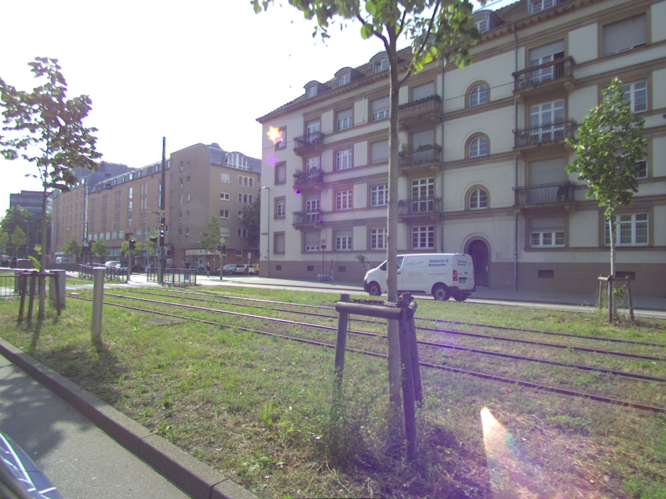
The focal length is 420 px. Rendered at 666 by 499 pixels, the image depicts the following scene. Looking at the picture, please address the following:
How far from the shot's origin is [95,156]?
9.97 m

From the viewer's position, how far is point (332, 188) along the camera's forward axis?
33662 millimetres

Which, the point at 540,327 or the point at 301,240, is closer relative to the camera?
the point at 540,327

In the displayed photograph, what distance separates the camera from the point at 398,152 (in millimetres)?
3191

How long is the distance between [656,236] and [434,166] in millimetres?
12278

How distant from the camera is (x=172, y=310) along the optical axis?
1325 cm

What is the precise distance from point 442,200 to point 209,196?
145ft

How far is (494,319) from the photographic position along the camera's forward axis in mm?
11255

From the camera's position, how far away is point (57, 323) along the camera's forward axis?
917 centimetres

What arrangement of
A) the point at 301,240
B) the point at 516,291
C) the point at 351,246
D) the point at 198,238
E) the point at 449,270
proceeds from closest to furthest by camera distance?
the point at 449,270 < the point at 516,291 < the point at 351,246 < the point at 301,240 < the point at 198,238

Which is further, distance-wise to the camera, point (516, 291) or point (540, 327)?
point (516, 291)

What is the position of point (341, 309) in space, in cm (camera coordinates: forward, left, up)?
(1382, -27, -193)

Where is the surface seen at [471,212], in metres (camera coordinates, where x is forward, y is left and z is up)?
(25.27, -8.53, 2.21)

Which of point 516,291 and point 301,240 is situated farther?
point 301,240

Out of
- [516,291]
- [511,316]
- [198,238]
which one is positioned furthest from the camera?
[198,238]

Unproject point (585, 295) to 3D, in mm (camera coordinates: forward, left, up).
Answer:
(20658, -12741, -2278)

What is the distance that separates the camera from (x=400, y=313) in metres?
12.5

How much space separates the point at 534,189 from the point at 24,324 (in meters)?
23.1

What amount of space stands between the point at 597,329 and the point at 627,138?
5202mm

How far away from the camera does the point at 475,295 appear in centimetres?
1523

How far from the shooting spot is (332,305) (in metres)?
14.9

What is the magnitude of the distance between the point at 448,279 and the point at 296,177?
74.2 feet

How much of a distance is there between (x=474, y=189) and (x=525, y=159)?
3321mm
